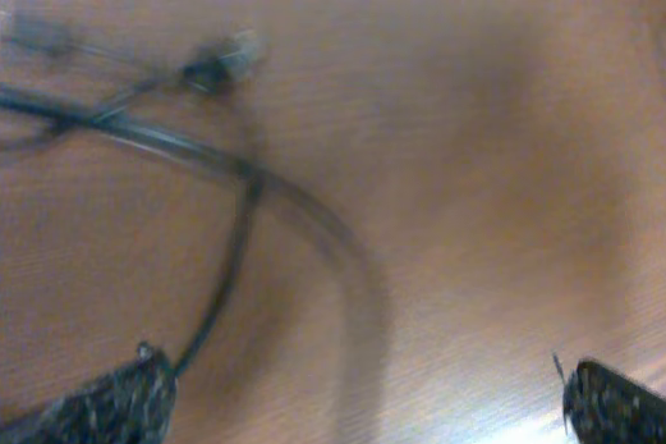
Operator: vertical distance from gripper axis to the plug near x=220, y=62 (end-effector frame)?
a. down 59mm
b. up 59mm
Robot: b
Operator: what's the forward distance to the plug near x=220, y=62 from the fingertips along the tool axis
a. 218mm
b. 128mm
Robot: b
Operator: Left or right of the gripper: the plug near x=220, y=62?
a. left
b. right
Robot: a
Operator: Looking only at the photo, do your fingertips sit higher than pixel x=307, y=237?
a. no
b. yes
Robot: a
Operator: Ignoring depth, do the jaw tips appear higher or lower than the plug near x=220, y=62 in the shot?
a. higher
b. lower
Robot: b
